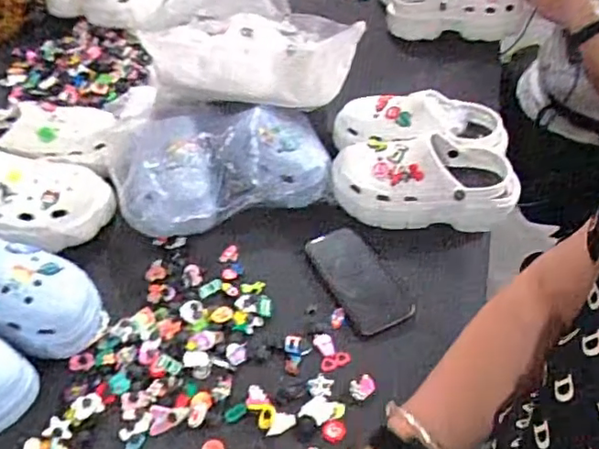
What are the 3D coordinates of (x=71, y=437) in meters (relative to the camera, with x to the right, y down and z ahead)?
(-0.245, 0.229, 0.630)

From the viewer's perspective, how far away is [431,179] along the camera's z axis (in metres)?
0.779

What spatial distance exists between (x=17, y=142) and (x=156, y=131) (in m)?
0.203

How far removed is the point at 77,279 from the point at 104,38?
0.604m

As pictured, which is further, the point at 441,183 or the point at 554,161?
the point at 554,161

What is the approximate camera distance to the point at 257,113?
0.822 metres

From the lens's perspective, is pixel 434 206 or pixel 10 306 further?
pixel 434 206

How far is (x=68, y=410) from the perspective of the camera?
0.644 metres

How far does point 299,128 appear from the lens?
2.787 feet

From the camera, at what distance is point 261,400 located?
25.73 inches

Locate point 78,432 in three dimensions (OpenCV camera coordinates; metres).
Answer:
(-0.239, 0.225, 0.634)

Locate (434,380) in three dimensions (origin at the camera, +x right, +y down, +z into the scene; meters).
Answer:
(0.107, 0.124, 0.466)

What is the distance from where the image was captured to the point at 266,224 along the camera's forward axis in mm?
815

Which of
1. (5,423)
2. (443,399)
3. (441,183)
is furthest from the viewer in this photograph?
(441,183)

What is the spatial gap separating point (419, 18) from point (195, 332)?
74.2cm

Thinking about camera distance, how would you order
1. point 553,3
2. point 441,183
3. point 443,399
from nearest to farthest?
point 443,399
point 441,183
point 553,3

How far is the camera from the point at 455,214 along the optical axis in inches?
31.62

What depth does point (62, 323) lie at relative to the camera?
0.654 m

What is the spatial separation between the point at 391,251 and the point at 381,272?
0.128 ft

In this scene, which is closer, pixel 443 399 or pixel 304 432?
pixel 443 399

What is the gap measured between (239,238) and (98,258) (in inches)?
7.72

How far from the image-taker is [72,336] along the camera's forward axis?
662 mm

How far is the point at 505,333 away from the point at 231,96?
20.76 inches
